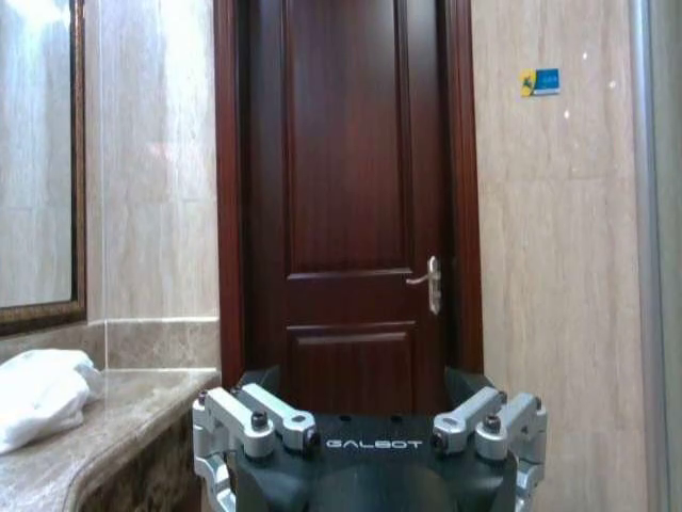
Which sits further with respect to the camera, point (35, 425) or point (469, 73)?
point (469, 73)

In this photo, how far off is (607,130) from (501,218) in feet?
1.32

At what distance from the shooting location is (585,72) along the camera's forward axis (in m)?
1.11

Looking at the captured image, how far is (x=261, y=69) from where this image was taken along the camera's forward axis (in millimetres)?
1244

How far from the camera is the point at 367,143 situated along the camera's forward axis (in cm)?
122.4

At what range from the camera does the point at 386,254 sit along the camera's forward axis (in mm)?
1214

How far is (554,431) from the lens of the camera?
1071mm

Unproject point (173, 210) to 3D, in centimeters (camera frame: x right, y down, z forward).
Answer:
(-56.4, -12.4, 113.8)

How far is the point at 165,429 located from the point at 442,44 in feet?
3.91

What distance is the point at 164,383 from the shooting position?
977mm

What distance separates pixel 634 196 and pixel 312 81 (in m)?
1.10

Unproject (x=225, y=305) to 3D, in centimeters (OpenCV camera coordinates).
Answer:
(-37.9, 10.6, 110.0)

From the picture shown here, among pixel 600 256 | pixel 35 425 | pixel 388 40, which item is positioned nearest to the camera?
pixel 35 425

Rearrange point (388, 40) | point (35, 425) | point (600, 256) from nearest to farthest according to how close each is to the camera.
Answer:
1. point (35, 425)
2. point (600, 256)
3. point (388, 40)

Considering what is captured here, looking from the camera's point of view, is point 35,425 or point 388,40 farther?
point 388,40

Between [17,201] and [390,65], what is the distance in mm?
1293

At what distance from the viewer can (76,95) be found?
1018 mm

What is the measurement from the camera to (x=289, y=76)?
1.24 meters

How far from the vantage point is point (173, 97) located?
1.16 metres

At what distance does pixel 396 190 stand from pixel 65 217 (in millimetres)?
1109

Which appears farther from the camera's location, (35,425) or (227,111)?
(227,111)

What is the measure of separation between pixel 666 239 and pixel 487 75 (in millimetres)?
672

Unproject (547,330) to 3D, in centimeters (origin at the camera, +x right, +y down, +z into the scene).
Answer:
(64.3, 16.5, 109.5)
